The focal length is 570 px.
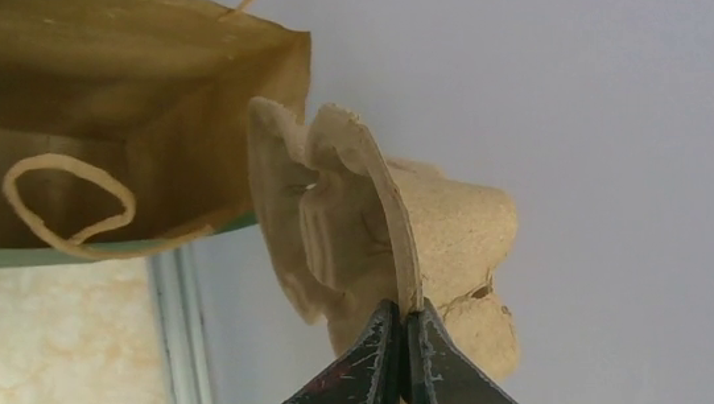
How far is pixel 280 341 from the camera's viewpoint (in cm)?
54.7

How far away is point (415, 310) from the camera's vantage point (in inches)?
4.95

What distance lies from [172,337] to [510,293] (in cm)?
35.2

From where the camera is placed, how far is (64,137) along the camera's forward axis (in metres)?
0.54

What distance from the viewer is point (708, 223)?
28.9 centimetres

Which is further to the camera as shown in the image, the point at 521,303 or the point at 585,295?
the point at 521,303

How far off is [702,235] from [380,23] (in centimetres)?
27.9

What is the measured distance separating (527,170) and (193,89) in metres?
0.26

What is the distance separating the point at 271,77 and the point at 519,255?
213 millimetres

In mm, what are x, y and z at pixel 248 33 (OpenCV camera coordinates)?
(-69, -110, 387)

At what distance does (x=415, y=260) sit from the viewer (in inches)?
5.36

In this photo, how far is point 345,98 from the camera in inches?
18.82

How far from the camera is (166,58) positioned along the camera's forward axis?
40.2cm

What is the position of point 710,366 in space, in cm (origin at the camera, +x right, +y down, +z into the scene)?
(19.3, 9.0, 28.8)

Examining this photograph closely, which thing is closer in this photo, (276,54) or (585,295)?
(585,295)

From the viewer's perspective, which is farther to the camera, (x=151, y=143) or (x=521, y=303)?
(x=151, y=143)

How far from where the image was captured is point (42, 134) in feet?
1.72
